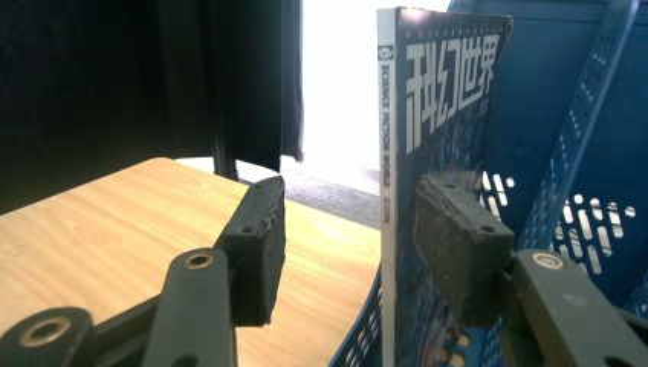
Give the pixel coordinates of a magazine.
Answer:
(437, 136)

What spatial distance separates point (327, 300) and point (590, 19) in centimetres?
30.7

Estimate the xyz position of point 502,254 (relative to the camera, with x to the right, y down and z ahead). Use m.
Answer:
(0.038, 0.015, 0.070)

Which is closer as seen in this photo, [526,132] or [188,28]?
[526,132]

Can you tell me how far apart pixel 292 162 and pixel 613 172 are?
187.4 centimetres

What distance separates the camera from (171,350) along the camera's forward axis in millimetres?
47

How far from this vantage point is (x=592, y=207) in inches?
10.23

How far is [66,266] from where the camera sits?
35.8 cm

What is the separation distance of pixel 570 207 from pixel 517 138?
0.071m

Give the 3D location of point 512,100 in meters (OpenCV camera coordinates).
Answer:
(0.148, -0.065, 0.259)

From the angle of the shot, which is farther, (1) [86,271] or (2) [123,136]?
(2) [123,136]

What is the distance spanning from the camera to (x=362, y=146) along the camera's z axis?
6.177 ft

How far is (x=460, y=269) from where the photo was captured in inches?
2.96

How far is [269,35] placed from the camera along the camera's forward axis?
135.9 centimetres

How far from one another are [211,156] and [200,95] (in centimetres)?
30.3

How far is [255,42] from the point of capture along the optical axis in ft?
4.539

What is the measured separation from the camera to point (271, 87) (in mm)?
1456

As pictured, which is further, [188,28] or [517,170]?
[188,28]
